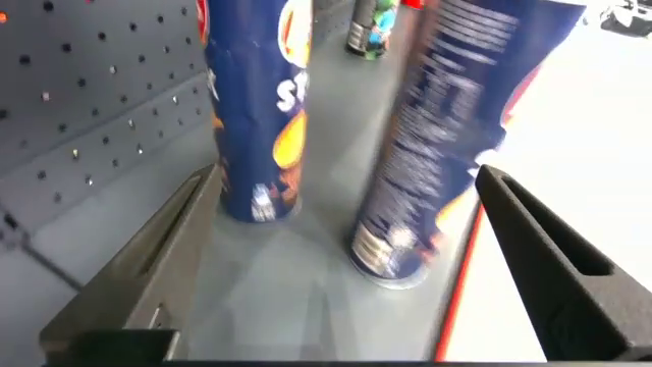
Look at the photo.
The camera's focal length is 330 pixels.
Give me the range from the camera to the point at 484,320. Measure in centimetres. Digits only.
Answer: 25.8
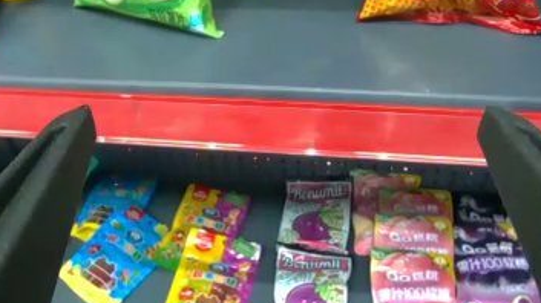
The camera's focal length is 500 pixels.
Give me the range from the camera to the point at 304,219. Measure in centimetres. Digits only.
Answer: 77.7
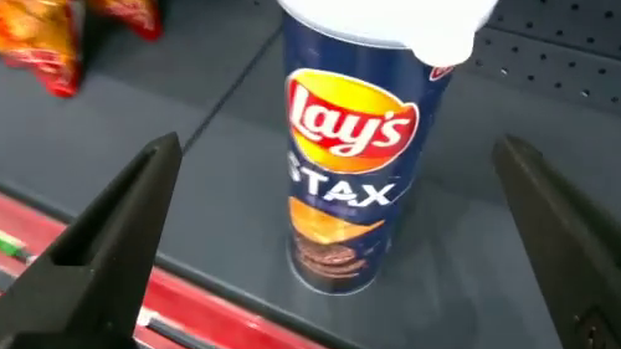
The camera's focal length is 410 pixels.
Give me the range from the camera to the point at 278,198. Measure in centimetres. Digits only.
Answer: 31.6
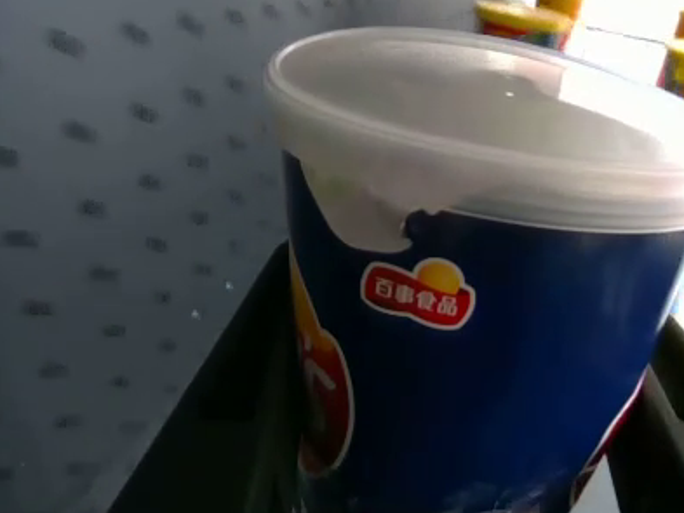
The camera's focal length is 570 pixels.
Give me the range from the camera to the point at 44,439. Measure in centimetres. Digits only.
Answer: 21.5
